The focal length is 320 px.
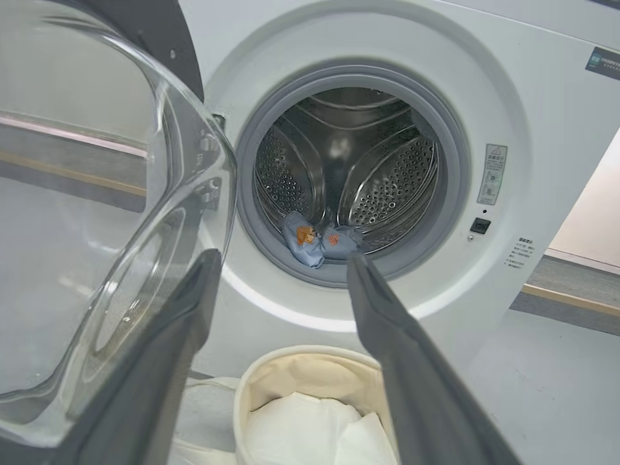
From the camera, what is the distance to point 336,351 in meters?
0.563

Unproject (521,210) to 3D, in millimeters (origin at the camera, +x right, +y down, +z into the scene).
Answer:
(288, -30, 441)

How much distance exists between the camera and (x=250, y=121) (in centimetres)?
42.9

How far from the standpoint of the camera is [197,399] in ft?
2.109

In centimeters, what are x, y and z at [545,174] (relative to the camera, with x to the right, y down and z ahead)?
(30.3, -7.5, 41.4)

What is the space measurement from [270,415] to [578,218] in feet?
5.105

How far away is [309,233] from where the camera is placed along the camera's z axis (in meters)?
0.591

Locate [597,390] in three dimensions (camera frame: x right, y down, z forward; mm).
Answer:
(836, 459, 926)

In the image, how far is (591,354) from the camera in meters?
1.067

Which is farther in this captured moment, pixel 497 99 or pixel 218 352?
pixel 218 352

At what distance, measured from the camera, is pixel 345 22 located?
14.48 inches

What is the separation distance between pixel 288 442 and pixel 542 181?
53.3 centimetres

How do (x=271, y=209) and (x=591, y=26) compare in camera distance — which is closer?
(x=591, y=26)

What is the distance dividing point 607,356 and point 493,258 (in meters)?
1.016

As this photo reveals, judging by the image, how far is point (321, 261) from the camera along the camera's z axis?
0.570 metres

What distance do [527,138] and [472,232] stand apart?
0.146 m

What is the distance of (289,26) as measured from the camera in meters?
0.371

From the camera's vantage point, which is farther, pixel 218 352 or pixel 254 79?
pixel 218 352

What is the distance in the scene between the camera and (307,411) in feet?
1.849

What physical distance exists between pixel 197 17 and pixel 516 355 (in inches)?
46.04

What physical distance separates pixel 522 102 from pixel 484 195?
12.7 cm
